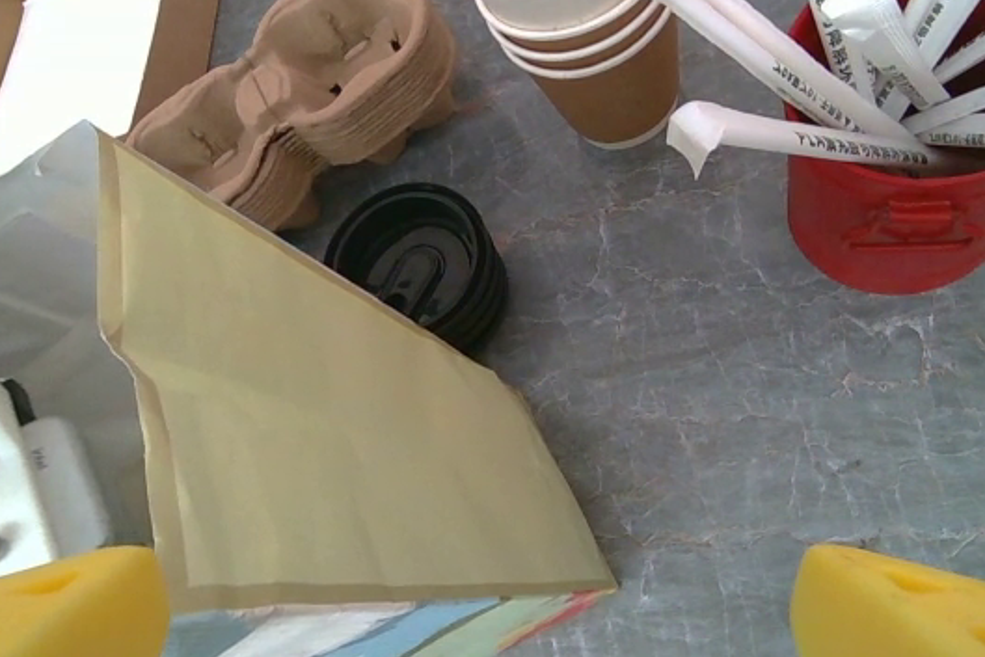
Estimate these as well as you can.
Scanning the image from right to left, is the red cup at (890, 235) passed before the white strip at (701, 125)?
yes

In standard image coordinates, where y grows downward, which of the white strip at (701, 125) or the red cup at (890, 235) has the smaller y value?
the white strip

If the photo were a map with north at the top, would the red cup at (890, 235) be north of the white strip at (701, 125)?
no

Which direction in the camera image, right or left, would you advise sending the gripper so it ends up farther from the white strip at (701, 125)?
left

